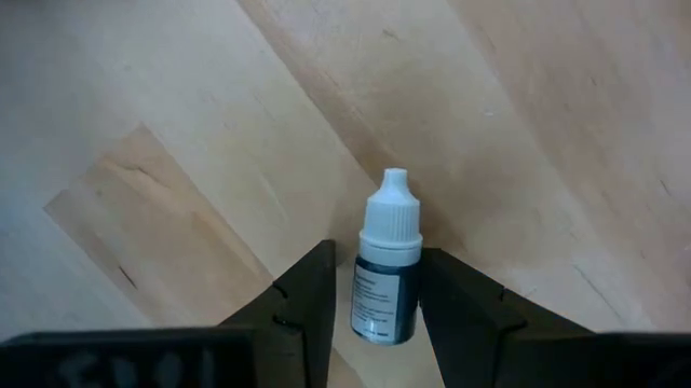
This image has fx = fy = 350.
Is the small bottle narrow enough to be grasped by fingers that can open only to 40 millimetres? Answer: yes
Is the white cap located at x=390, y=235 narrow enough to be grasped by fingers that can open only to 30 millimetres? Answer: yes
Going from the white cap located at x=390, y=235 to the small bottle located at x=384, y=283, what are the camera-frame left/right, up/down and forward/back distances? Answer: 1 millimetre to the left, then 13 millimetres down, then 1 millimetre forward
